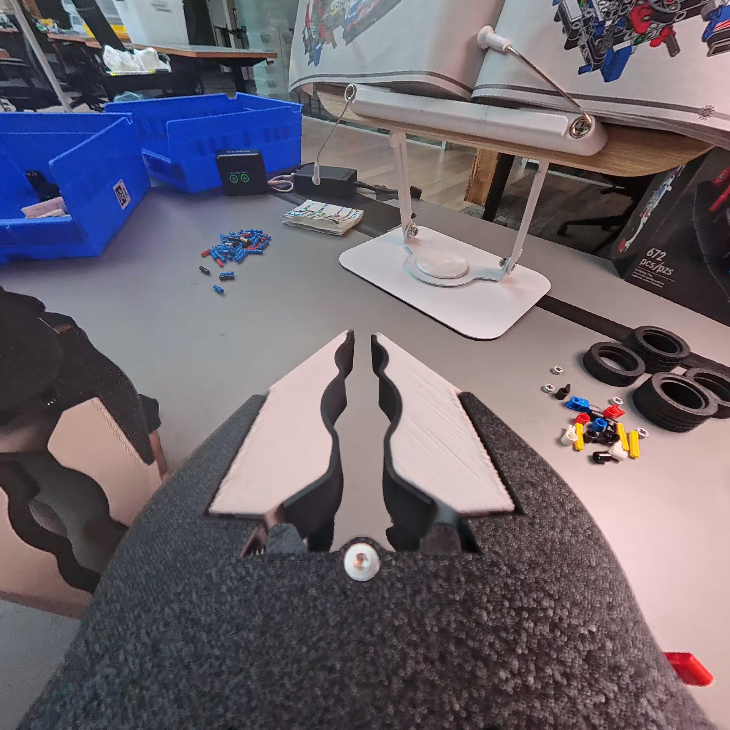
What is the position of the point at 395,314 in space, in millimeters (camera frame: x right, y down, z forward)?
(32, -53, 322)

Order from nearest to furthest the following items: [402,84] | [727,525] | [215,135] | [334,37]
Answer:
[727,525] → [402,84] → [334,37] → [215,135]

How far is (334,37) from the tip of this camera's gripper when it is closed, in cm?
30.5

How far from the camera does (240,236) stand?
0.414 m

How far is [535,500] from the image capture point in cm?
6.5

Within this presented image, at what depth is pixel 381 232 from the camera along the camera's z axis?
45.6 centimetres

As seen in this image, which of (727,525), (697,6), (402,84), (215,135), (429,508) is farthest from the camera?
(215,135)

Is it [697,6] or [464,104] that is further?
[464,104]

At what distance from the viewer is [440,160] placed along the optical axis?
3294 mm

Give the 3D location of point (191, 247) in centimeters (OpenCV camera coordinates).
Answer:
(-23.0, -15.6, 40.6)

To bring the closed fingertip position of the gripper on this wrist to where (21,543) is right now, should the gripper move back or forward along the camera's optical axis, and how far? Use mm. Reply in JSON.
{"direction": "back", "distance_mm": 29}

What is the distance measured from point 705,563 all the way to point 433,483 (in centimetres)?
22.3

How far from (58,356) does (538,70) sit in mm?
304

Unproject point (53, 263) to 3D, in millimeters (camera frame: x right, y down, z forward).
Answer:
(-377, -123, 371)

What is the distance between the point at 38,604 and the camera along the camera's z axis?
126mm

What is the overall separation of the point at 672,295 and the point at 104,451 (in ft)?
1.739

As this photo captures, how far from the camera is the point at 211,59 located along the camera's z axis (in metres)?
2.423

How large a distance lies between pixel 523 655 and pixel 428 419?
5.1 centimetres

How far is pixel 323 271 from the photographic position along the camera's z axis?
0.376m

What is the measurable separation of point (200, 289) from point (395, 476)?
0.349m

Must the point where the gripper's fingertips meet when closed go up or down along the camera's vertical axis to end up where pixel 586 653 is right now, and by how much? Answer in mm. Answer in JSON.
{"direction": "down", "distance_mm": 54}

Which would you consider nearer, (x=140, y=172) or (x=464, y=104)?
(x=464, y=104)

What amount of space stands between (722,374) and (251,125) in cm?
72.7

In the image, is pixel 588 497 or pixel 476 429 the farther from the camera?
pixel 588 497

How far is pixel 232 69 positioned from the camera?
2.560 meters

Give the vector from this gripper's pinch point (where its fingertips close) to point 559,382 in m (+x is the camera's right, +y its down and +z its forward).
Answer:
(0.168, 0.029, 0.111)

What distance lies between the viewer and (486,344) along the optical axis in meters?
0.294
